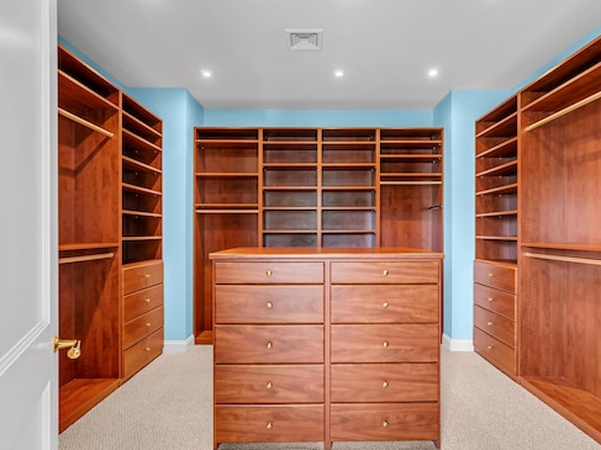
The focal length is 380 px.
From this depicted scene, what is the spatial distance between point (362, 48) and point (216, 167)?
2224 mm

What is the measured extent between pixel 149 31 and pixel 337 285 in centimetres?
236

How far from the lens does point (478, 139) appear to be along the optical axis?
388cm

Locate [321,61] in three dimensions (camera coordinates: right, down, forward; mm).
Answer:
(188, -1419, 3287)

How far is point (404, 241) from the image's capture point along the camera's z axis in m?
4.51

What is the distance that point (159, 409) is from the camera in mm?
2591

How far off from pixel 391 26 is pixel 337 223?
2.30 m

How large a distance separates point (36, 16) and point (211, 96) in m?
3.54

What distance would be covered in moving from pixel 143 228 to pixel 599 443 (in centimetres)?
404

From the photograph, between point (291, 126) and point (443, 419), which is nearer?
point (443, 419)

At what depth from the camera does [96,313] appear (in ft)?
9.82

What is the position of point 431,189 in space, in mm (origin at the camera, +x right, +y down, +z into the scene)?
(1585, -430, 4464)

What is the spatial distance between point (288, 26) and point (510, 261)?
112 inches

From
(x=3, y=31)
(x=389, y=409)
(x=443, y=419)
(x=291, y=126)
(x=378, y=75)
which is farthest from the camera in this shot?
(x=291, y=126)

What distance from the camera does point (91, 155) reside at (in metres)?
3.01

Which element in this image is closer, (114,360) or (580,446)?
(580,446)

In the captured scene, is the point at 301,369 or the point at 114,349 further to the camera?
the point at 114,349

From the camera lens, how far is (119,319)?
3014 mm

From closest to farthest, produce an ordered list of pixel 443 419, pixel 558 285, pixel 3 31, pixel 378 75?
pixel 3 31 → pixel 443 419 → pixel 558 285 → pixel 378 75

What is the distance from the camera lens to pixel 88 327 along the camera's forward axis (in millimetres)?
3003

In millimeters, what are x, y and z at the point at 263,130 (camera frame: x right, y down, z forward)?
(-404, -1057, 4247)

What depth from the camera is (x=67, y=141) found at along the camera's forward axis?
2.92m

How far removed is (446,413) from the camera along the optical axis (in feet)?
7.94
